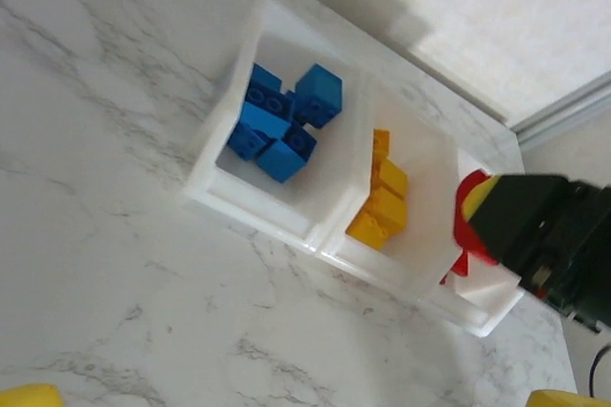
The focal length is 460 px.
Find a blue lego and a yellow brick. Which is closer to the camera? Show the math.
Blue lego: pixel (319, 88), depth ≈ 39.0 cm
Yellow brick: pixel (384, 204), depth ≈ 44.6 cm
Comparison: 39.0 < 44.6
Closer to the camera: blue lego
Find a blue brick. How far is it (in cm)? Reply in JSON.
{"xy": [260, 74], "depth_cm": 39.7}
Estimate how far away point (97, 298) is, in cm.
29.2
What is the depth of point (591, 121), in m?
0.763
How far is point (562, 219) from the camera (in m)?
0.235
